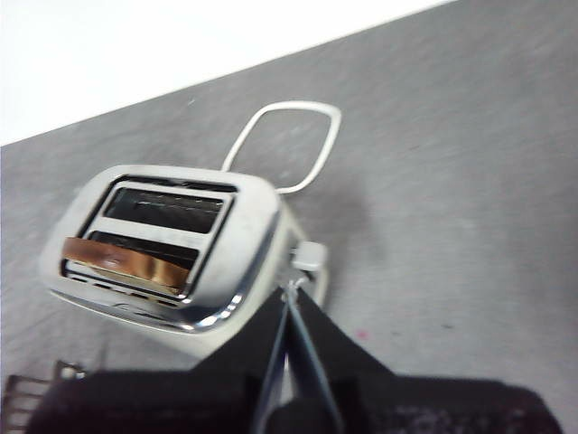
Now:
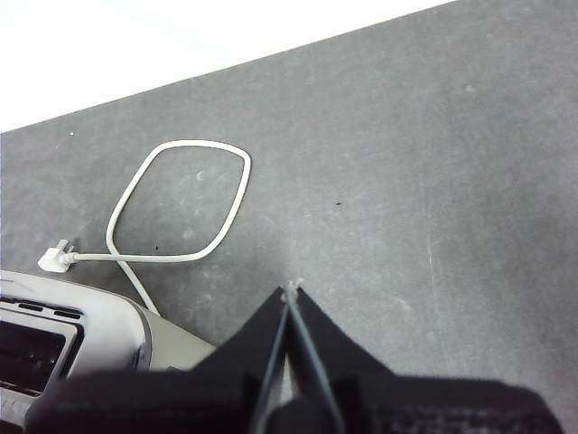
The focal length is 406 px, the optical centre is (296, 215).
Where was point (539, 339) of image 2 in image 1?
out of view
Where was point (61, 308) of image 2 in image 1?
[217, 186]
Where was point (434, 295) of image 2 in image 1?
[496, 216]
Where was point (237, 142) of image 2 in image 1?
[327, 103]
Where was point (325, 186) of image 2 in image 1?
[402, 135]
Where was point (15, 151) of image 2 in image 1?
[147, 116]
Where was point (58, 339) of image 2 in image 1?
[215, 204]
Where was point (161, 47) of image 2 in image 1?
[266, 28]
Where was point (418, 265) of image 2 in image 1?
[482, 193]
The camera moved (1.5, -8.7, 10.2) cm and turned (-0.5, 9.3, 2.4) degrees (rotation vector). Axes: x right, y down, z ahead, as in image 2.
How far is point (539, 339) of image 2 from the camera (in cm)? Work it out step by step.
Match in image 1: out of view, so can't triangulate
Depth by eye ≈ 35.0 cm
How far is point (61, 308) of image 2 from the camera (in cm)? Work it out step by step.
Match in image 1: (217, 186)
Lens distortion: small
With the camera's turn undone = (217, 186) rotated by (0.5, -9.3, -2.4) degrees = (144, 186)
Parallax in y = 186 - 308 = -122 px
Pixels from centre = 186 - 215 = -29 px
Depth = (focal length · move down - pixels from centre · move ahead) / parallax = (406 · (-8.7) - (-29) · 10.2) / (-122) = (-3532.2 - (-295.8)) / (-122) = -3236.4 / (-122) = 26.5 cm
